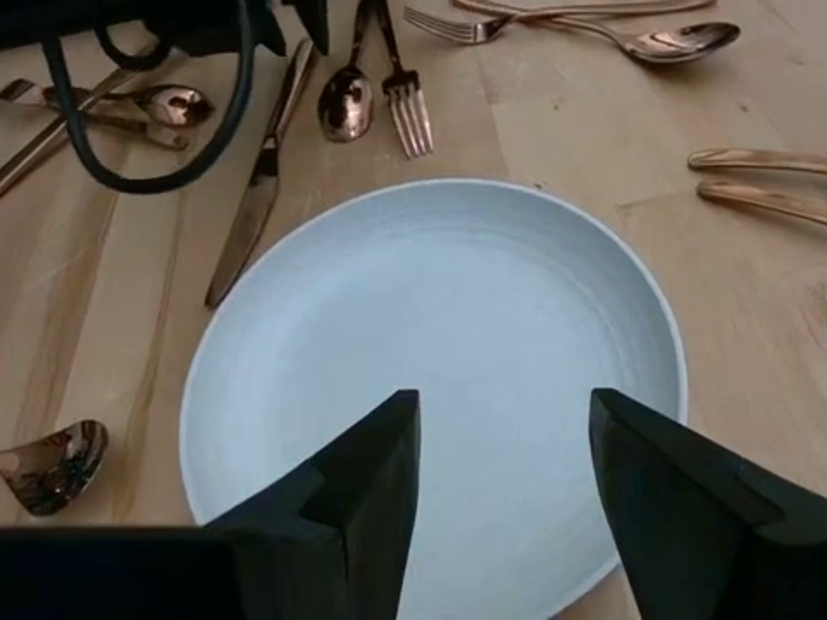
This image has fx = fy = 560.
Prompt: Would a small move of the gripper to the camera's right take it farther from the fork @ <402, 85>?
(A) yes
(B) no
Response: A

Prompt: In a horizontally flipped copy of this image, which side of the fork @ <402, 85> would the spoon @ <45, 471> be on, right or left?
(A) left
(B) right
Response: B

